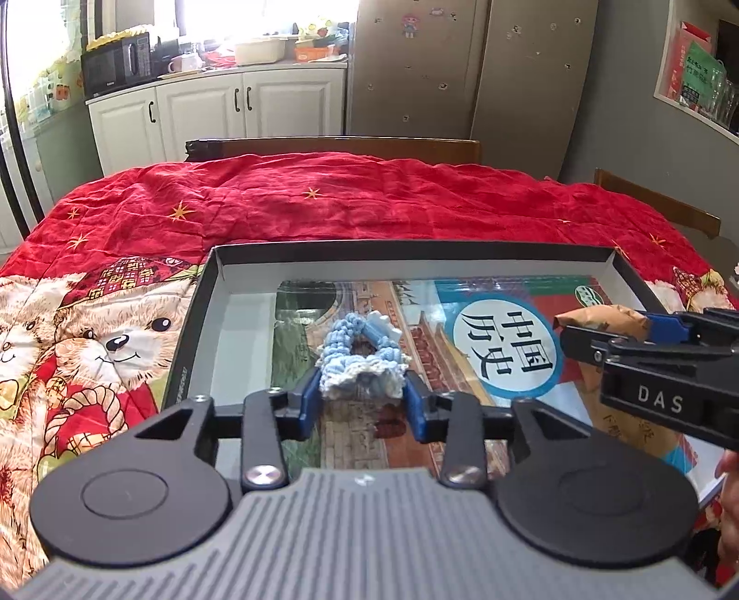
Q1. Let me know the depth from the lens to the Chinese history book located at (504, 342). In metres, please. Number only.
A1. 0.203

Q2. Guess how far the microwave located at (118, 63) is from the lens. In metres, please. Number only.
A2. 1.045

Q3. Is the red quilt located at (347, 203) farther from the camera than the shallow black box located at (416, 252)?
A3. Yes.

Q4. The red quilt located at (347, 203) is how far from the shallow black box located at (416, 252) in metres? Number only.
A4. 0.119

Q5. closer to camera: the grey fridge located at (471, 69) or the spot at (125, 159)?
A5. grey fridge located at (471, 69)

